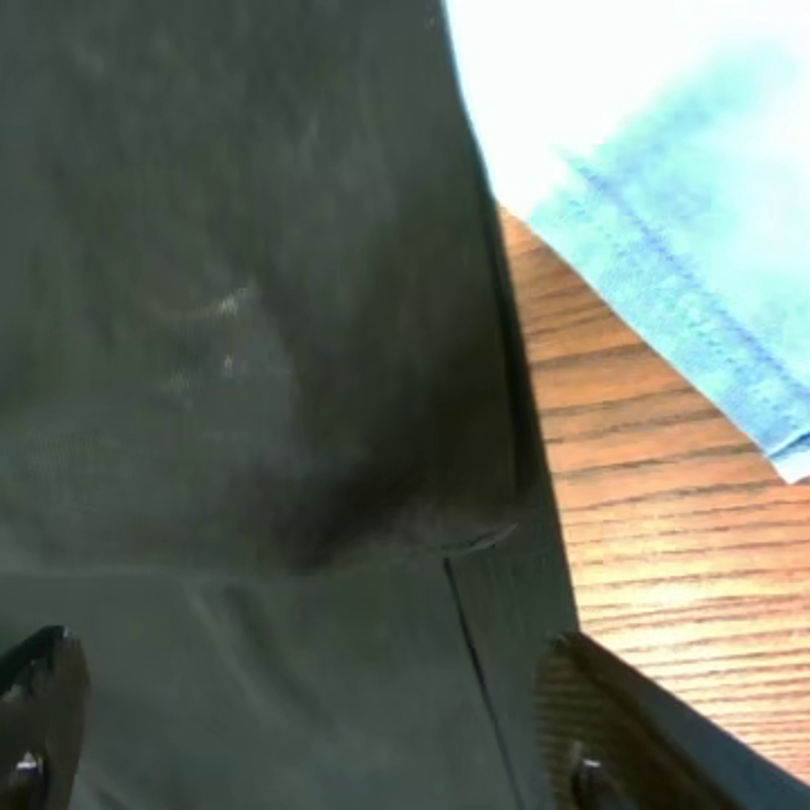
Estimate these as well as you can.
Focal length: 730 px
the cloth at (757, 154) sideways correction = 3.3 inches to the right
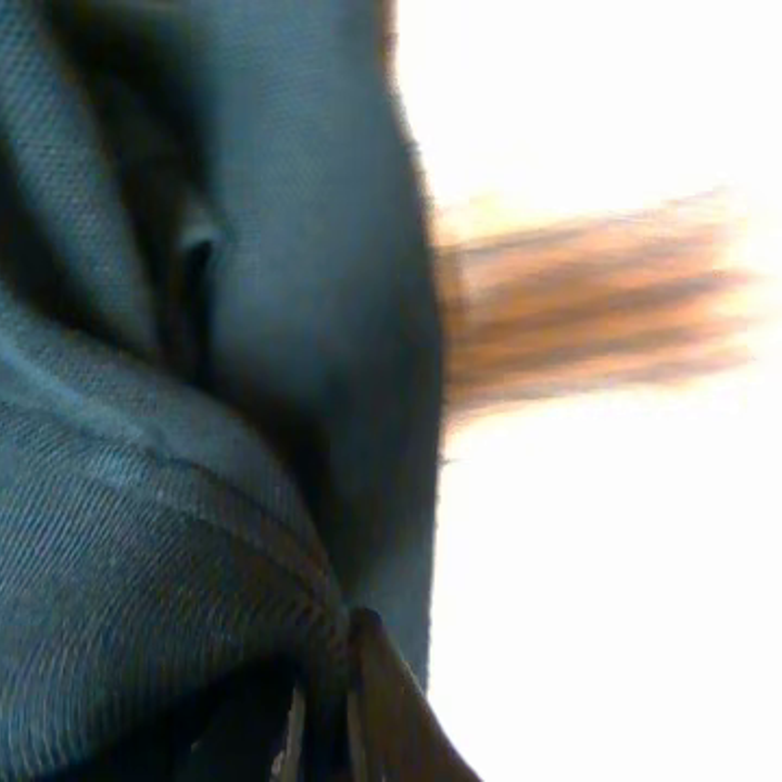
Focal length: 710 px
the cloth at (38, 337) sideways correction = 1.7 inches to the left
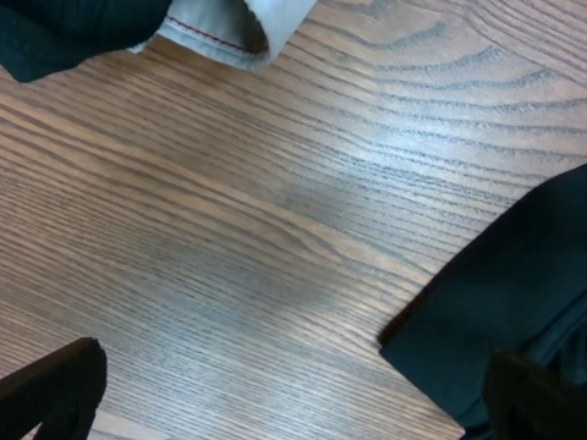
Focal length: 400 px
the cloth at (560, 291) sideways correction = 6.0 inches to the right
